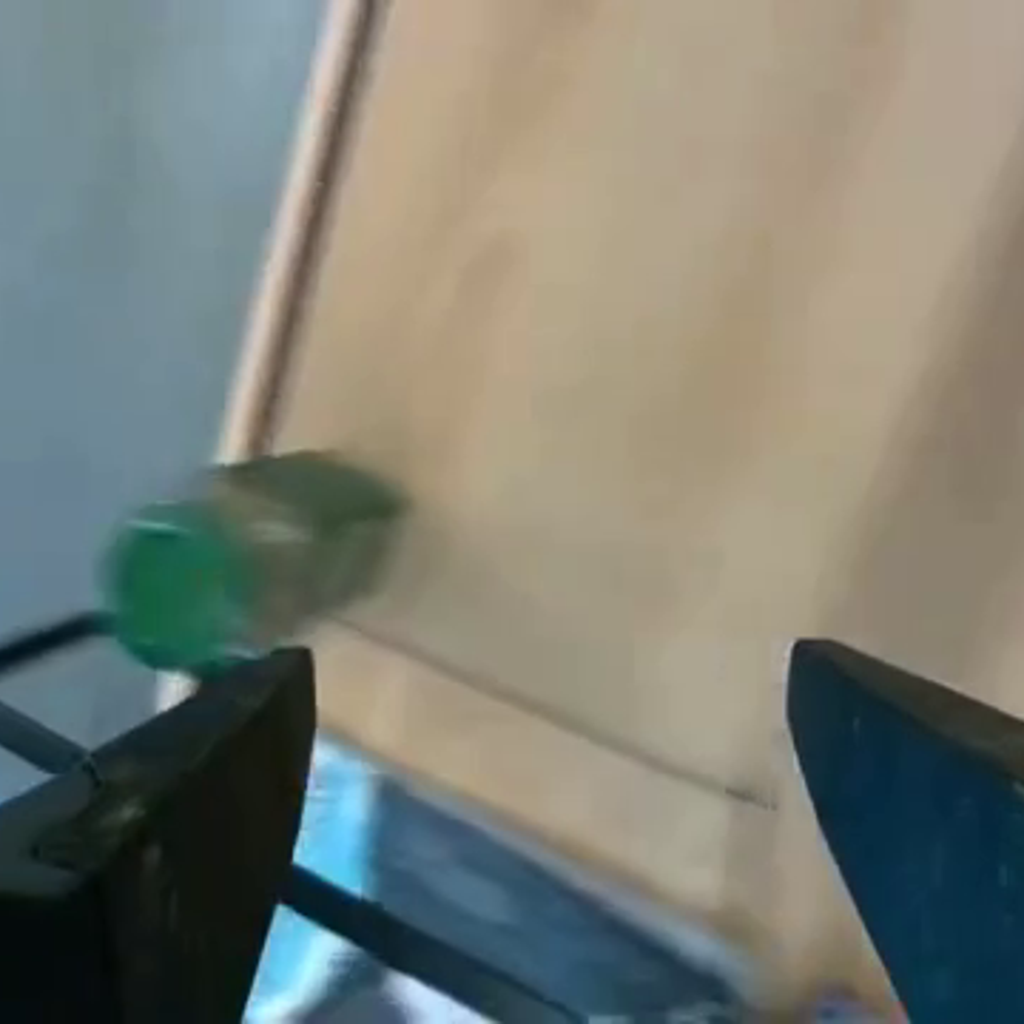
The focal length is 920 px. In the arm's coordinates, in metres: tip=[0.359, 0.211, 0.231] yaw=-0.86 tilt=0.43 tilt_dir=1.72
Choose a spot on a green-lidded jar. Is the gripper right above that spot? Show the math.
Green-lidded jar: at (240, 558)
Going straight down, the gripper lands at: (717, 513)
Gap right in the image ~ -0.103 m
Gap up in the image ~ -0.004 m
Image right, in the arm's axes = (cos(yaw), sin(yaw)) = (cos(-0.86), sin(-0.86)) = (0.652, -0.758)
Image up, in the arm's axes = (-sin(yaw), cos(yaw)) = (0.758, 0.652)
Move = gap right * image right + gap up * image up = -0.103 * (0.652, -0.758) + (-0.004) * (0.758, 0.652) = (-0.070, 0.075) m
Goal = tip + move = (0.359, 0.211) + (-0.070, 0.075) = (0.289, 0.286) m
Length of the move = sqrt((-0.070)**2 + 0.075**2) = 0.103 m
Lined up (within 0.02 m)? 0.103 >= 0.02, so no
